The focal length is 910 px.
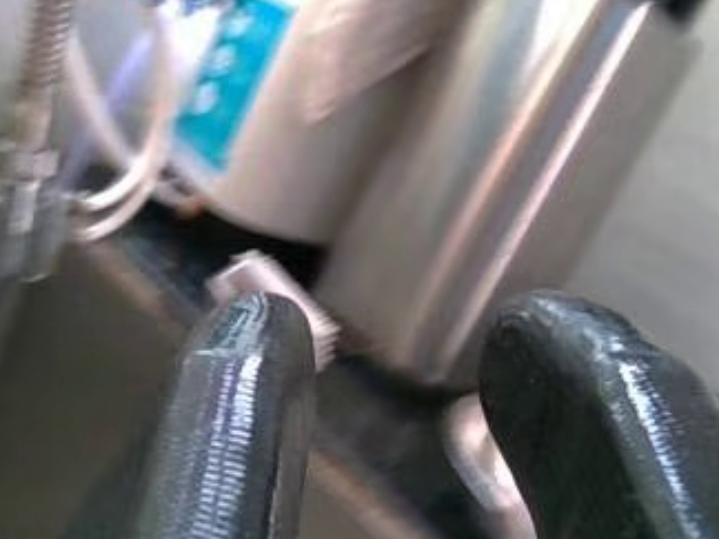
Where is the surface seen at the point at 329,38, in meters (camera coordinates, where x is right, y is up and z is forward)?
(-0.016, 0.122, 0.466)

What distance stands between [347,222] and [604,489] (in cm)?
44.3

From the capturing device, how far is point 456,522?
353 mm

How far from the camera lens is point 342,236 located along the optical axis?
0.507m

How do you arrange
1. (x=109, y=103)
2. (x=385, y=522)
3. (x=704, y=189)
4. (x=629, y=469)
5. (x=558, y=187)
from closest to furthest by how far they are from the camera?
(x=629, y=469), (x=385, y=522), (x=558, y=187), (x=109, y=103), (x=704, y=189)

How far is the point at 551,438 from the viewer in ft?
0.277

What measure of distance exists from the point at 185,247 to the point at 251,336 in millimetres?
438

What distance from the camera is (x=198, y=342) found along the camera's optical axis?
0.277 feet

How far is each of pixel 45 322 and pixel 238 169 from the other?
137 mm

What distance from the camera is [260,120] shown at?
495 mm

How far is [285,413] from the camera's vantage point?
7.5cm

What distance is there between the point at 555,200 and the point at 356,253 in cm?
11.3

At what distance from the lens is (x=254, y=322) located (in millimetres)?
87

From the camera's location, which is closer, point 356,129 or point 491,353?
point 491,353

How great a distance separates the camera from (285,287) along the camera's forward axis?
0.451 m

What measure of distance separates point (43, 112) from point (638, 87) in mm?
301

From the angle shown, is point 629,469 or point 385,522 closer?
point 629,469

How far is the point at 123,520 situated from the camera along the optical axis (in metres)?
0.060

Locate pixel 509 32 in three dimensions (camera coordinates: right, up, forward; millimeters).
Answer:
(78, 124, 461)

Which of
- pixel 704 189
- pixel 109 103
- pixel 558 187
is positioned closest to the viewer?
pixel 558 187

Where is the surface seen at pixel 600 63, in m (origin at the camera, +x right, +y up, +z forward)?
(0.122, 0.105, 0.448)

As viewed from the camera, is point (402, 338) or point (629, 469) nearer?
point (629, 469)

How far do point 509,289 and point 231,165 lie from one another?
172mm
